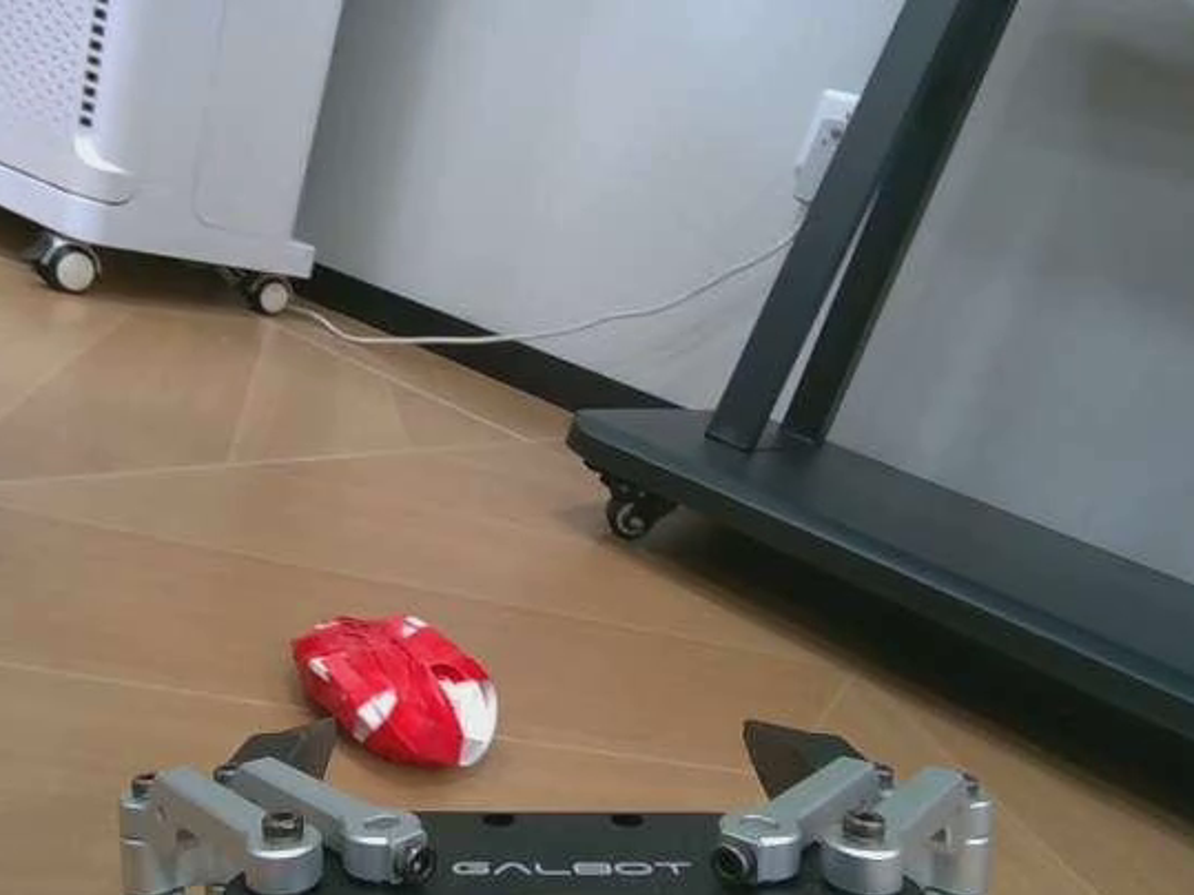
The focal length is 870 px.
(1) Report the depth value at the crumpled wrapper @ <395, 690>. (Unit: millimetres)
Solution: 322mm
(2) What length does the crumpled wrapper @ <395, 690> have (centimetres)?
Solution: 8.4cm
